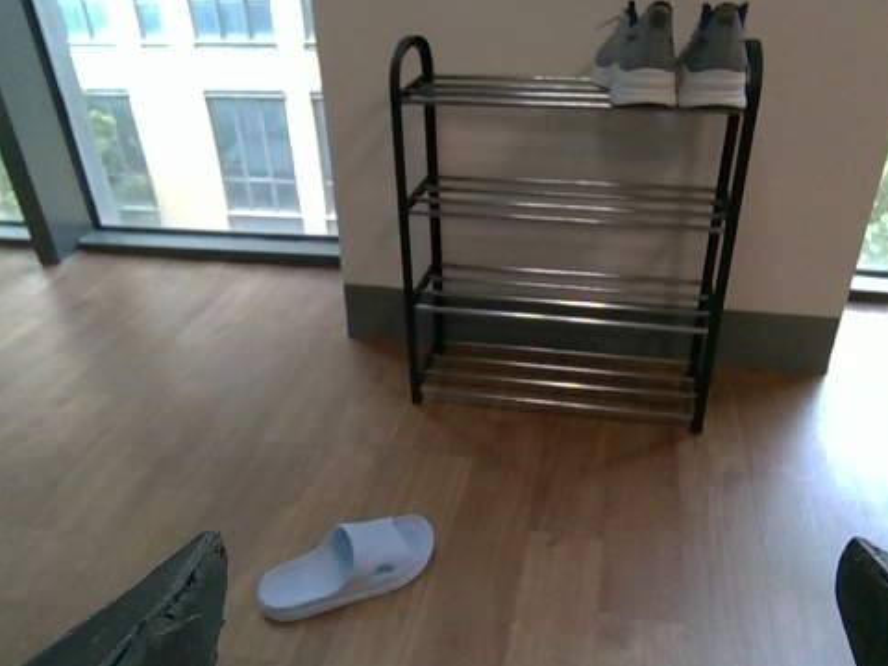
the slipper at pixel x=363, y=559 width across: 9.1cm
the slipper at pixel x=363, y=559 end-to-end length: 21.5cm
